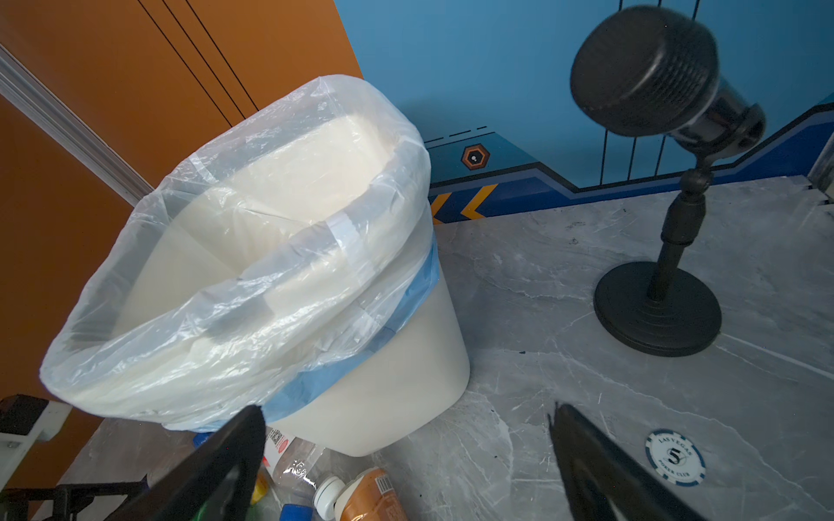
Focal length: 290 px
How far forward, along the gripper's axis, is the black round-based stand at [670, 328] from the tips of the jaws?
7.1 inches.
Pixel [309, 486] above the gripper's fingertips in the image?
No.
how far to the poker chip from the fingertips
12.4 inches.
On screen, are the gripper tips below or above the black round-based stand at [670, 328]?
Below.
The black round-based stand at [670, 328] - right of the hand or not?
Yes.
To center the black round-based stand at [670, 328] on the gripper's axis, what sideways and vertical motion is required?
11.2 inches to the right / 4.7 inches down.
